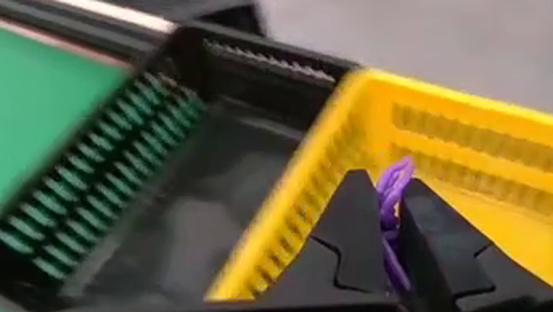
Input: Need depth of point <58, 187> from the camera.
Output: It's about 244mm away.
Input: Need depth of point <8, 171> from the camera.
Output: It's about 308mm away.
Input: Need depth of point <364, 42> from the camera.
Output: It's about 1527mm away.
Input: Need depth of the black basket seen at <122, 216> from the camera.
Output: It's about 268mm away.
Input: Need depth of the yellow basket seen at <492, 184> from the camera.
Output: It's about 219mm away.
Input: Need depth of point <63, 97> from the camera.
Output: It's about 339mm away.
